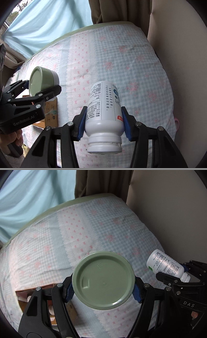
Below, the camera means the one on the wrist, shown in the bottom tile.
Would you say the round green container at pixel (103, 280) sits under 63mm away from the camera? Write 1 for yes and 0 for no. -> 0
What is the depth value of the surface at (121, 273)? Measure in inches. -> About 3.2in.
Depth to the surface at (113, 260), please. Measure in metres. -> About 0.082m.
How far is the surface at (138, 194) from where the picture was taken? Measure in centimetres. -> About 53.3cm.
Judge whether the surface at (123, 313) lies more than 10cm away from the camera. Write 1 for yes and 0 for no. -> 1
